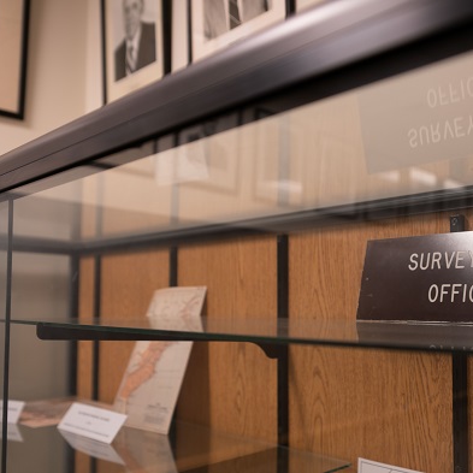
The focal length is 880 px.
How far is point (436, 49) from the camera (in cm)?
65.8
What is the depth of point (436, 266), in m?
0.98
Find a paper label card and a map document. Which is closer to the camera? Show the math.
Paper label card: at (92, 423), depth ≈ 121.5 cm
Map document: at (160, 361), depth ≈ 134.9 cm
Comparison: 121.5 < 134.9
Closer to the camera: paper label card
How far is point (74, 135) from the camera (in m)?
0.89
